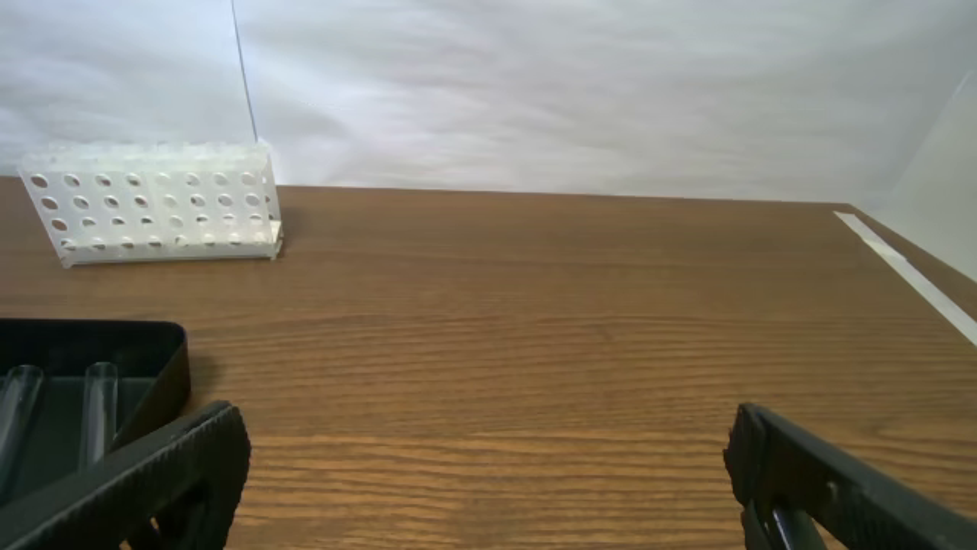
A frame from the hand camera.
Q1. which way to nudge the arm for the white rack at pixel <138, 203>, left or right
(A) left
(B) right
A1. A

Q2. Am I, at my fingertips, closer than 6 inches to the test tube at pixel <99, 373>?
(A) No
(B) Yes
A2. A

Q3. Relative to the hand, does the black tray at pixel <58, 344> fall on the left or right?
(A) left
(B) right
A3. A

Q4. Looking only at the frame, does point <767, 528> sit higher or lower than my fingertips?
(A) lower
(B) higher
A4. A

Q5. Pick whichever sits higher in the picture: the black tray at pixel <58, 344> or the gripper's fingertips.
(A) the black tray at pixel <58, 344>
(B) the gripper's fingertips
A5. A

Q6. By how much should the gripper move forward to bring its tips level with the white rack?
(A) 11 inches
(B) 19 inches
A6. A

